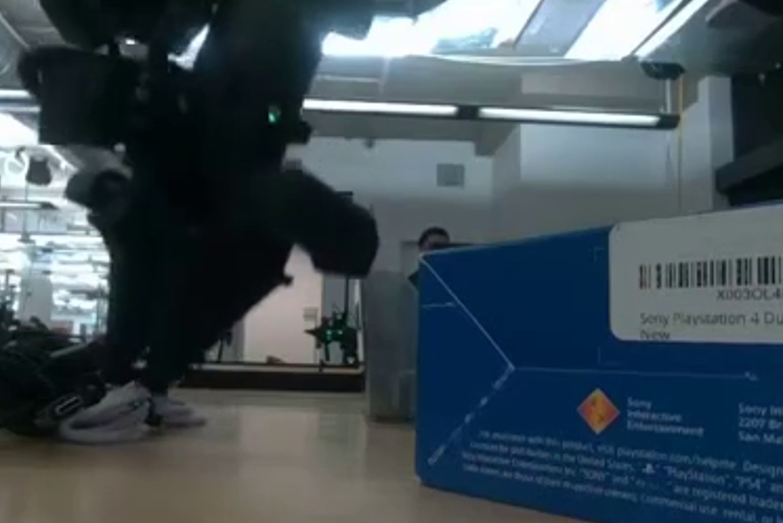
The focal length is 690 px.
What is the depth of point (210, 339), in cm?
30.9
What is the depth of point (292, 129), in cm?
33.2
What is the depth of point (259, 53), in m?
0.31
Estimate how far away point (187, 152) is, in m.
0.29
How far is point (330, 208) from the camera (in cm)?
26.1
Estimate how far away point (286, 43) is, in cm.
31.8
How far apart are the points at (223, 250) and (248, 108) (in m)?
0.07
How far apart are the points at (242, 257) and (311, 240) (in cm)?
4.2
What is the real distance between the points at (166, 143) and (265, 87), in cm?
5.7
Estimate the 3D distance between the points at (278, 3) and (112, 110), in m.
0.10
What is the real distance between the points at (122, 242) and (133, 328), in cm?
4.2
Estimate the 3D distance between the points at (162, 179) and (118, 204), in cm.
2.6
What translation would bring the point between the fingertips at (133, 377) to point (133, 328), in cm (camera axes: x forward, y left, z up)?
1.7, 0.5, 2.1
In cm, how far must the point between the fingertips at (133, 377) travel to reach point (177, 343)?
3.4
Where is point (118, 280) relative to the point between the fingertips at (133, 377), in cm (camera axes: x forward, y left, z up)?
1.3, 1.1, 4.5
